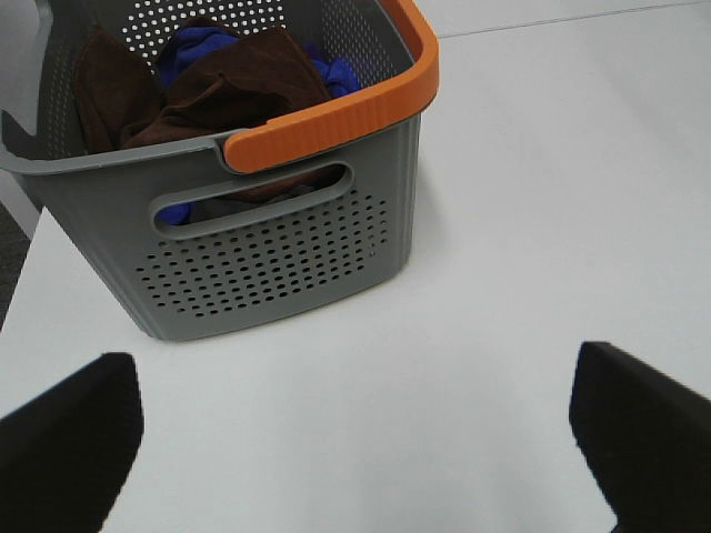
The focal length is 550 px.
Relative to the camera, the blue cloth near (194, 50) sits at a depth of twenty-three inches.
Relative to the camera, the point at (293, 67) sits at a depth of twenty-one inches.
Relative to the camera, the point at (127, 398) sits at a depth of four inches.
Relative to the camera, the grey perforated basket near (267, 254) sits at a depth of fourteen inches.
